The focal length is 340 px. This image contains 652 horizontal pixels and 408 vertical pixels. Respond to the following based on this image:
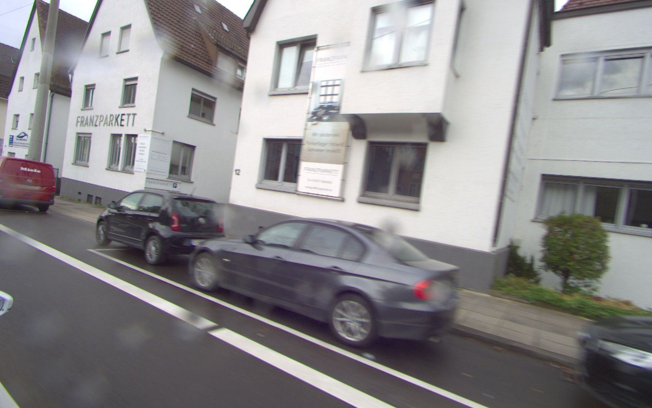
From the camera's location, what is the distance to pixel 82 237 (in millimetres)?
8996

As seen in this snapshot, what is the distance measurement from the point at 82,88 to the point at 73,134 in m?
2.70

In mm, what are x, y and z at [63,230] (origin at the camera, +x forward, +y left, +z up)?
(9812, 7722, -491)

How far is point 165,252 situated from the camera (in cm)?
664

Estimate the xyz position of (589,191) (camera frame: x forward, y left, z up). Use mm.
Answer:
(10995, -8593, 687)

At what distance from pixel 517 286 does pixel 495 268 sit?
71cm

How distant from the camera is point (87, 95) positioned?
2023 centimetres

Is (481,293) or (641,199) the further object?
(641,199)

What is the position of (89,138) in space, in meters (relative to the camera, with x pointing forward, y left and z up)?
(19.71, 14.01, 4.24)

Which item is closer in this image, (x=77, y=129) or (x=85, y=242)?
(x=85, y=242)

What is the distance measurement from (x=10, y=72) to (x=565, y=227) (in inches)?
1885

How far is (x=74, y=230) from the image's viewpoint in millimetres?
10117

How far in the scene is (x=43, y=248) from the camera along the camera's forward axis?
279 inches

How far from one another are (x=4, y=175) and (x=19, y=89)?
69.8 feet

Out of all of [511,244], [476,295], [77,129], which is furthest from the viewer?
[77,129]

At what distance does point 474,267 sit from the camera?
7630mm

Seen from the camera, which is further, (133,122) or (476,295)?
(133,122)

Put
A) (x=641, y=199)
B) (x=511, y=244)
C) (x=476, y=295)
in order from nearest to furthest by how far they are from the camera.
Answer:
(x=476, y=295) → (x=511, y=244) → (x=641, y=199)

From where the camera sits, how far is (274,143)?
1152cm

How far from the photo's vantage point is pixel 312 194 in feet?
34.0

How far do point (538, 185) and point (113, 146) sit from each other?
786 inches

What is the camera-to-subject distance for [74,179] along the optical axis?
20.2 meters

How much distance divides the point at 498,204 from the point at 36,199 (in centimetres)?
1604
